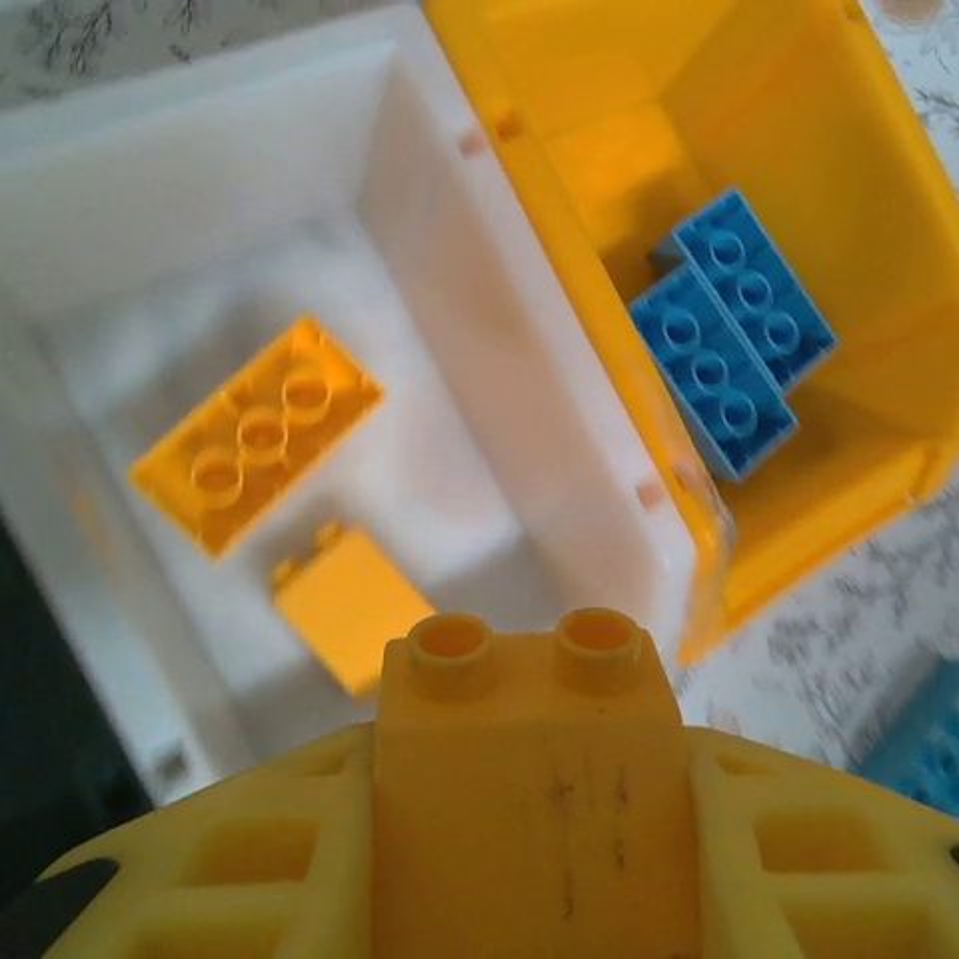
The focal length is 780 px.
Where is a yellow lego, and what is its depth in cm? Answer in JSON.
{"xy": [246, 444], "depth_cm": 20.5}
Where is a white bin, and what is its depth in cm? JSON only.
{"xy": [86, 254], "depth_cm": 18.9}
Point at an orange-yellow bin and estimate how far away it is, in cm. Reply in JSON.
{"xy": [624, 110], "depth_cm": 27.3}
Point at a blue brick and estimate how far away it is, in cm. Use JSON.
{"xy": [958, 730], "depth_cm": 26.4}
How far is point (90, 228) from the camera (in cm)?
17.7
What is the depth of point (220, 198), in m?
0.195
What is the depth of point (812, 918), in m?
0.058
